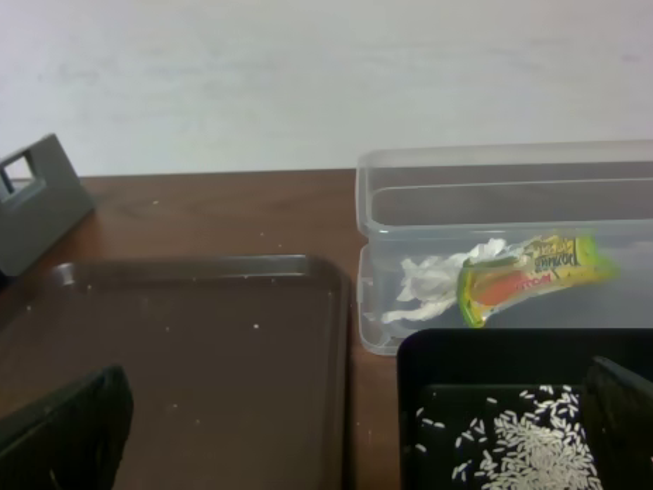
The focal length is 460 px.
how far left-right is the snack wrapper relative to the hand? 14.1 centimetres right
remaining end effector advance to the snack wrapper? 20.3 centimetres
